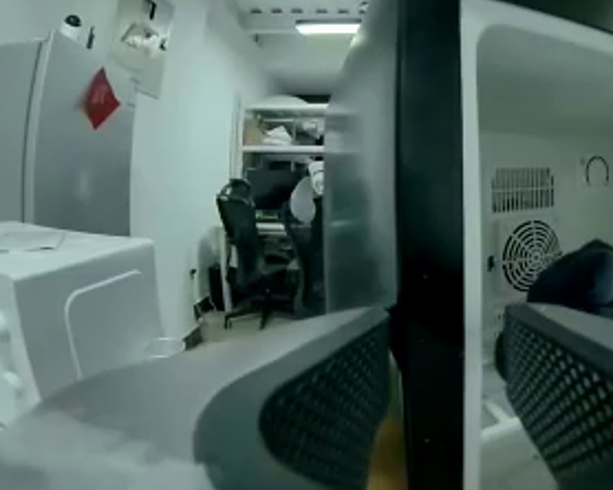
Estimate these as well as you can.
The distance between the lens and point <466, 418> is 0.11 meters.
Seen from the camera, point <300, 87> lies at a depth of 3.94 meters.
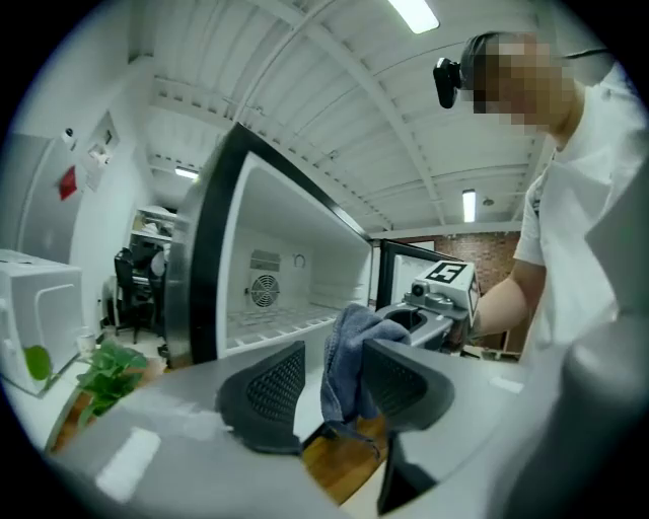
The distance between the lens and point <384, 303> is 0.39 meters.
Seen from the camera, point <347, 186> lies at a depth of 2.81 meters.
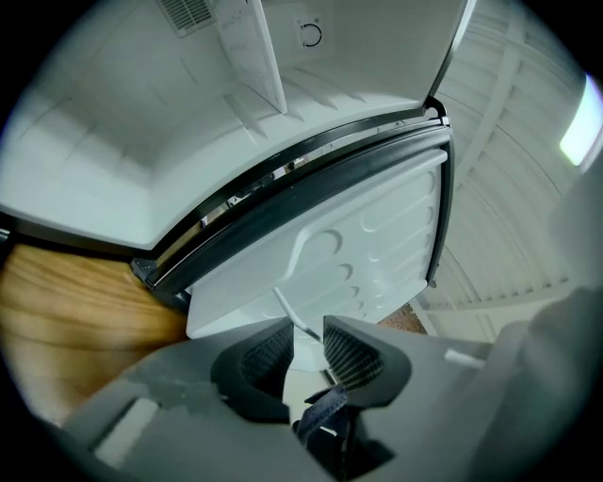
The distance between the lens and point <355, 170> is 0.11 meters.
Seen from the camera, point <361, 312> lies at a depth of 0.29 meters.
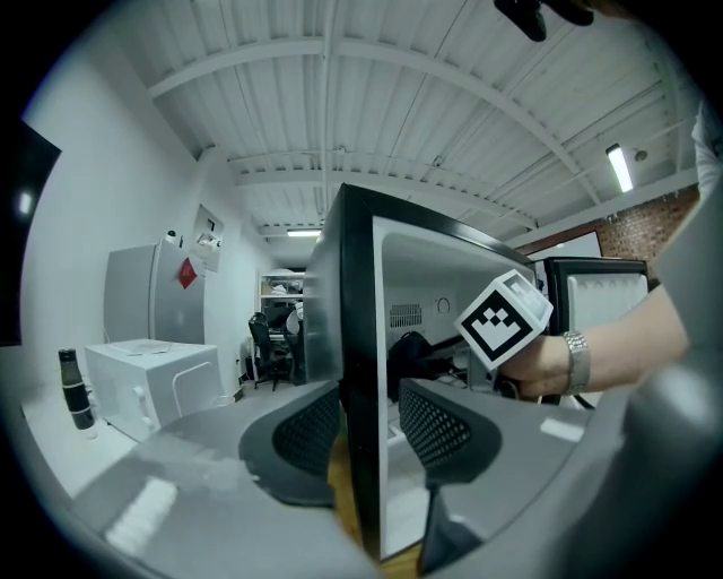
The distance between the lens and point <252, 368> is 2.33 meters.
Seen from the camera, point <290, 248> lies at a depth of 3.69 meters.
